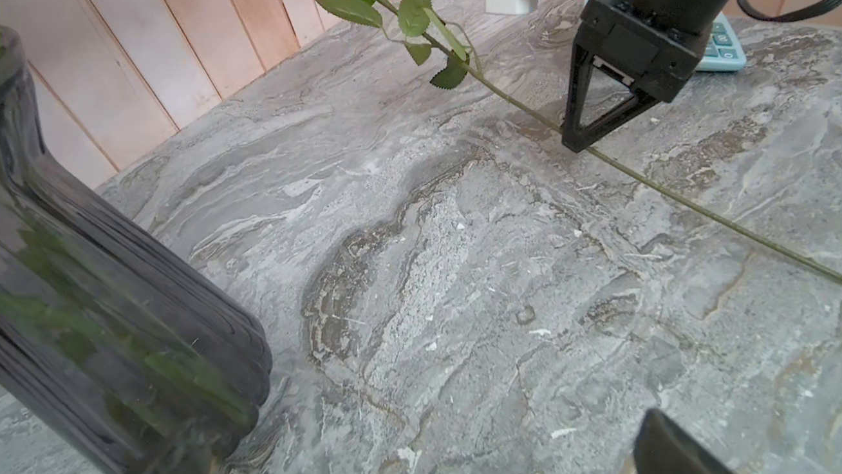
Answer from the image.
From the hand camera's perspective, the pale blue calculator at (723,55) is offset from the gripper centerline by 0.9 cm up.
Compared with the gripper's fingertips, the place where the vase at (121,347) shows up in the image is higher.
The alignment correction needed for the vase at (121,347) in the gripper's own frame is 12.3 cm to the left and 4.7 cm down.
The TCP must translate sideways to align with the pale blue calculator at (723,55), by 27.8 cm to the right.
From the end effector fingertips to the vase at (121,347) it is 14.8 cm.
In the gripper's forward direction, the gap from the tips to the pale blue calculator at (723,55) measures 34.5 cm.
